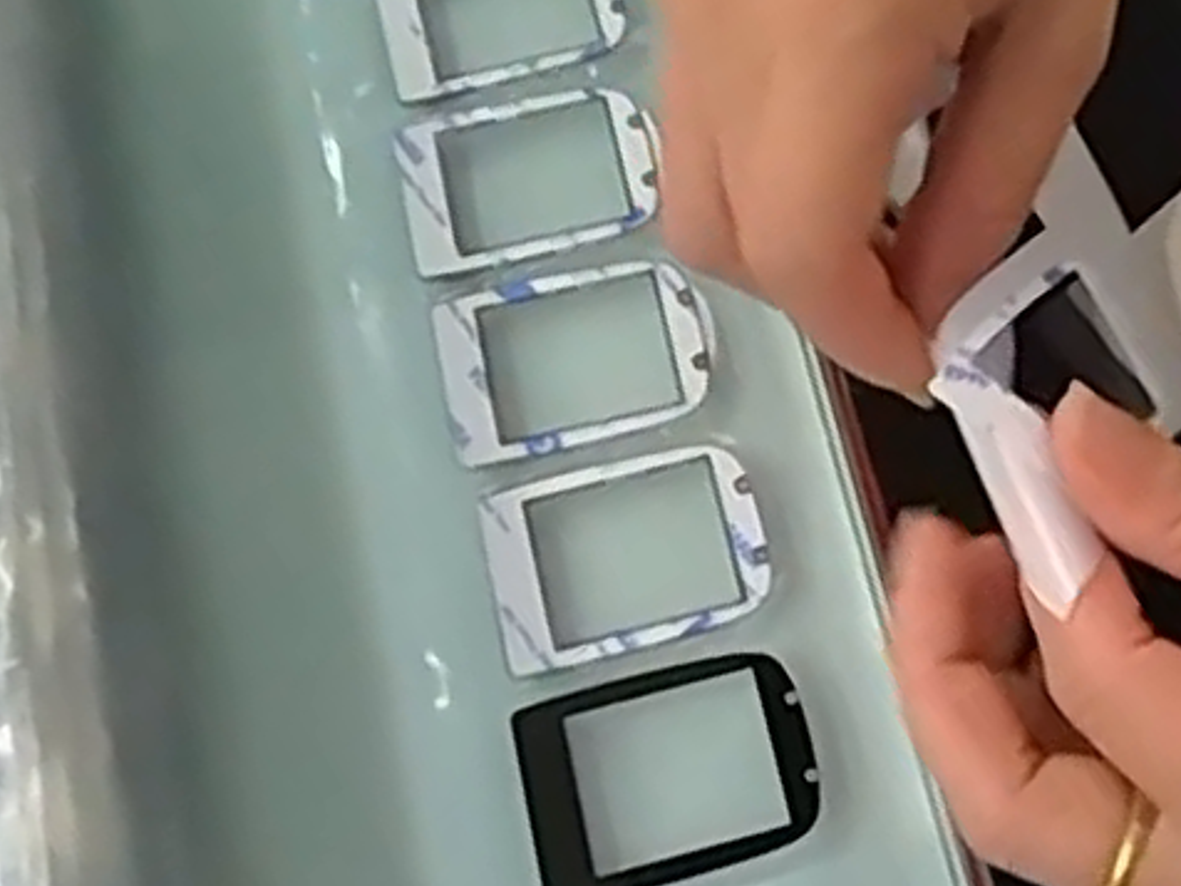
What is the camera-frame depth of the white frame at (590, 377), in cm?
29.9
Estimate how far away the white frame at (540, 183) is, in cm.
31.3
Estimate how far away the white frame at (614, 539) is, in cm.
28.5
